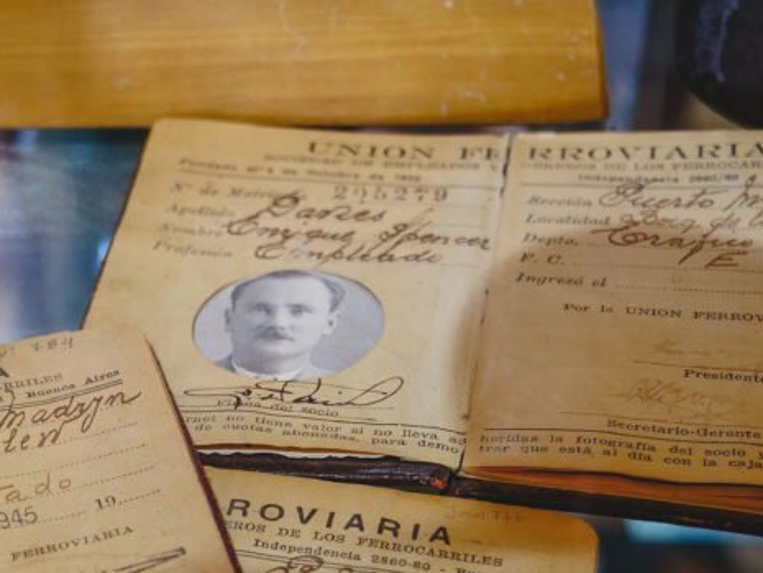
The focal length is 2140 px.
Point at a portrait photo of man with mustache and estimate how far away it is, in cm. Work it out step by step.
Position in the image: (289, 325)
Edge pixels: (194, 334), (379, 319)
Apparent size = √((379 − 194)² + (334 − 319)²) = 186 px
True size ≈ 3.5 cm
Distance from the camera = focal length × true size / apparent size = 2140 × 3.5 / 186 = 40.3 cm
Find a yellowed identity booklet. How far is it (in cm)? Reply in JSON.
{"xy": [537, 317], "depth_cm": 39.4}
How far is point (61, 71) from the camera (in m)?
0.472
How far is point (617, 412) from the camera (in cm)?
37.4
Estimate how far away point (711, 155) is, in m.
0.429
